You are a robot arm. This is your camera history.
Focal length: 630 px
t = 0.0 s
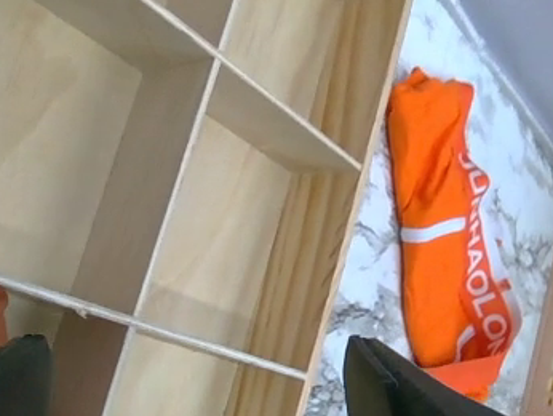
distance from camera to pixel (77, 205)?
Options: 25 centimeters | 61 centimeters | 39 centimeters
25 centimeters
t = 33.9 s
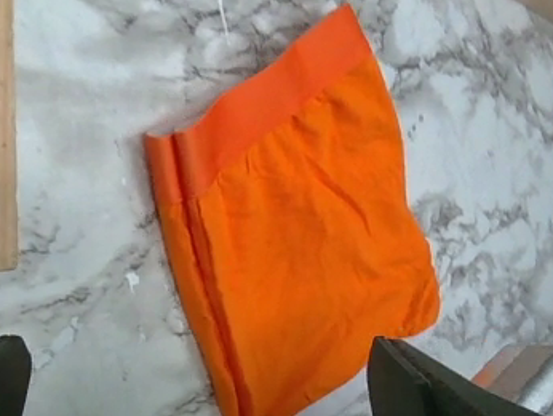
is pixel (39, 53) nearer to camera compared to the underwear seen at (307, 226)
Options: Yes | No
Yes
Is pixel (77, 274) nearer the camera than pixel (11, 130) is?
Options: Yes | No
No
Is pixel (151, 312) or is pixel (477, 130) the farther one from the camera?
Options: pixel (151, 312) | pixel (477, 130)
pixel (477, 130)
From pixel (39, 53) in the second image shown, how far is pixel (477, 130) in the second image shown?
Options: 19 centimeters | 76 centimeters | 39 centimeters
39 centimeters
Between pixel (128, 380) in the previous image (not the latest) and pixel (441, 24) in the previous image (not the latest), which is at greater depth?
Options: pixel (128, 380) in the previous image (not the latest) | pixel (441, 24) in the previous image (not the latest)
pixel (441, 24) in the previous image (not the latest)
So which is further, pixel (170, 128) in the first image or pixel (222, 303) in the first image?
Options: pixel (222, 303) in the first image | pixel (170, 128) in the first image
pixel (222, 303) in the first image
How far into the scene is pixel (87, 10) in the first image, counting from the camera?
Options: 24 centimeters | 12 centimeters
24 centimeters
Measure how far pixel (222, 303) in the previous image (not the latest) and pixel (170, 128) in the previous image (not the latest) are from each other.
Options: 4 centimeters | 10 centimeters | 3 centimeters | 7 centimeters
10 centimeters
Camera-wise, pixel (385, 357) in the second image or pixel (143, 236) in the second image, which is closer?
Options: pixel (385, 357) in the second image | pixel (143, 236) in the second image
pixel (385, 357) in the second image
